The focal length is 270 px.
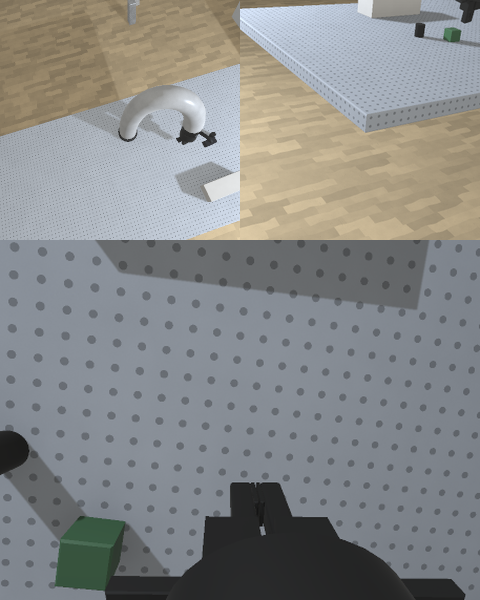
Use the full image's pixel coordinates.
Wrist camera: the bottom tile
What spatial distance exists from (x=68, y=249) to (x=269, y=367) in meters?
0.126

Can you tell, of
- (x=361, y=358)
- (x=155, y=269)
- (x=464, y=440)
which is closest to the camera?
(x=155, y=269)

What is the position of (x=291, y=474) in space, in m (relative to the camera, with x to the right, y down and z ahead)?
(0.032, 0.035, 0.174)

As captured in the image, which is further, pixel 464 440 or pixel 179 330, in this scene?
pixel 464 440

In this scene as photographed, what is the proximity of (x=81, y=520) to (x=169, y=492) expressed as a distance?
53 millimetres

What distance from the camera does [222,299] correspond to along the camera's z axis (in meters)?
0.153

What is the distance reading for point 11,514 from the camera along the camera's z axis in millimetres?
147

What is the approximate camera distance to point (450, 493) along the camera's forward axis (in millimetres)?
196

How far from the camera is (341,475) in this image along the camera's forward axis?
0.591ft

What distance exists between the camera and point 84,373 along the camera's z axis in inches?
5.68

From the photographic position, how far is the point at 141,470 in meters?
0.157

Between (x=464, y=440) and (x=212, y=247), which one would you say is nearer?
(x=212, y=247)

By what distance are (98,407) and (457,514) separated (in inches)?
9.77

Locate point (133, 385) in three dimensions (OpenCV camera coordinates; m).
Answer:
(-0.062, -0.020, 0.150)

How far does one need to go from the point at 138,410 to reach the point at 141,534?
0.255ft

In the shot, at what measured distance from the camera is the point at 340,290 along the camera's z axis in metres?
0.164

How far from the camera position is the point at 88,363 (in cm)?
14.4

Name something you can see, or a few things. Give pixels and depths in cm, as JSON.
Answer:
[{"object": "cube", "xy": [89, 553], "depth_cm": 13.1}]
